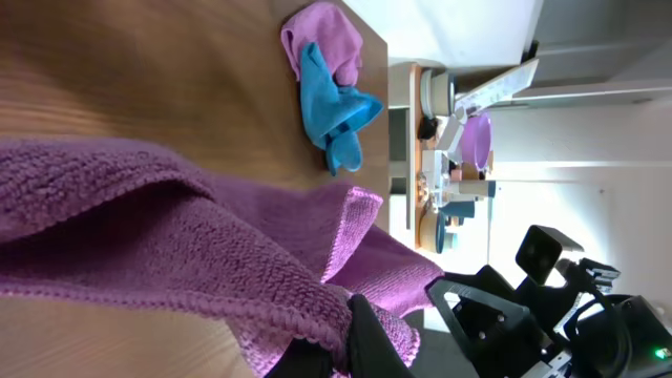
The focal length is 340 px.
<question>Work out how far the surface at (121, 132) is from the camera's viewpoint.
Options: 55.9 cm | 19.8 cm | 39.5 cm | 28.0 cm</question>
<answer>28.0 cm</answer>
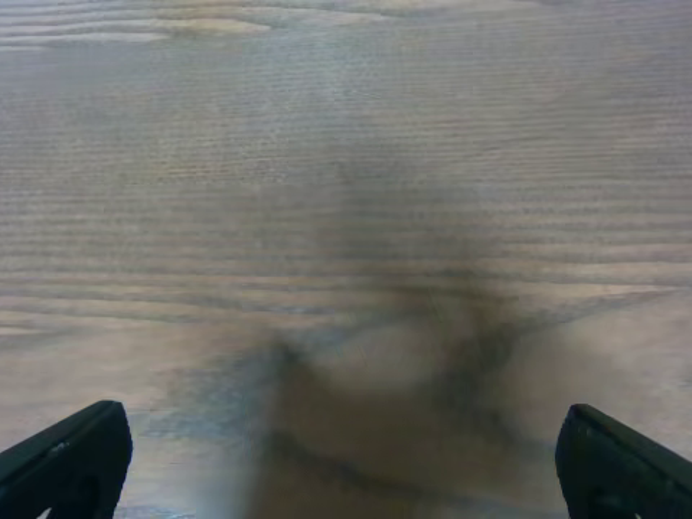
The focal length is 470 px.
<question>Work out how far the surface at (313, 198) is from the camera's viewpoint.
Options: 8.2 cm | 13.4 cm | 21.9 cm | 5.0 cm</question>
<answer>21.9 cm</answer>
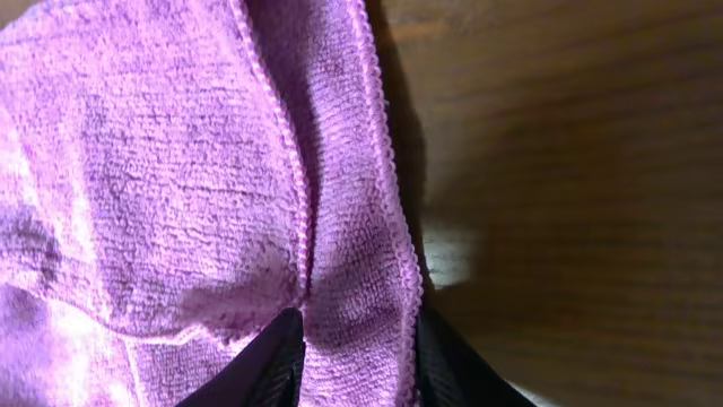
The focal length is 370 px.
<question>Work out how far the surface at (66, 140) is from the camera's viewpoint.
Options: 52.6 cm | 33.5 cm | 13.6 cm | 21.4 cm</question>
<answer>13.6 cm</answer>
